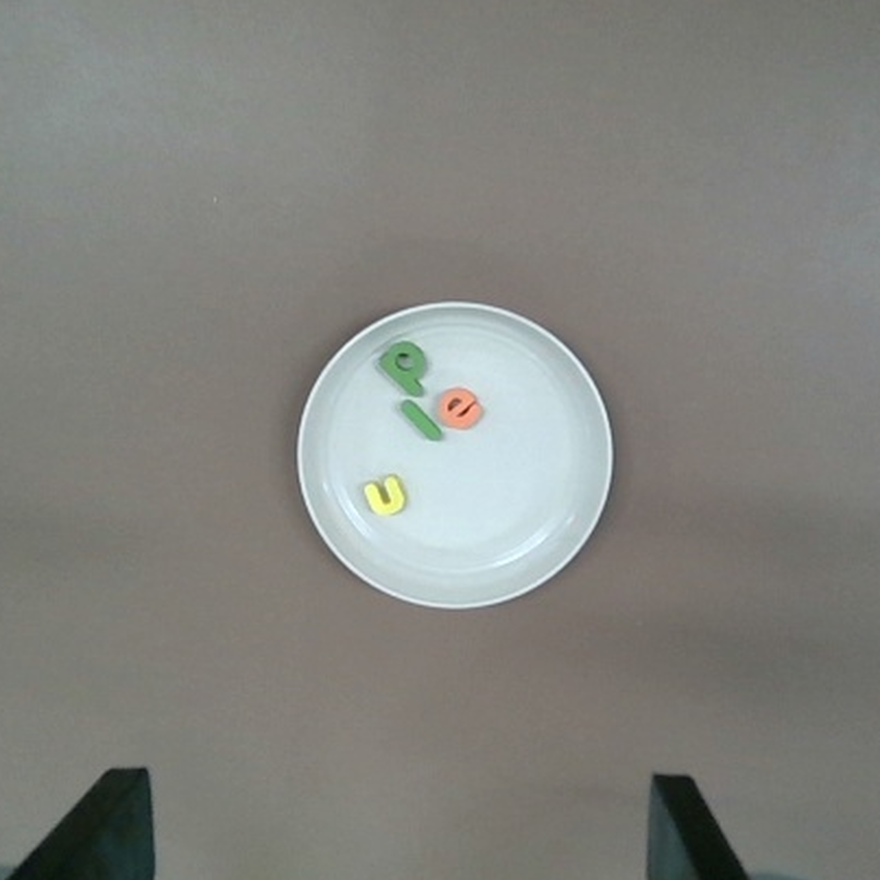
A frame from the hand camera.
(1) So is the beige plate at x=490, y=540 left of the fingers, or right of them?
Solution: right
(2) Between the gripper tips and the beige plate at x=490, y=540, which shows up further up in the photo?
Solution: the beige plate at x=490, y=540
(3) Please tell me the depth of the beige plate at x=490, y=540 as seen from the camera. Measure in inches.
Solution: 22.3 inches
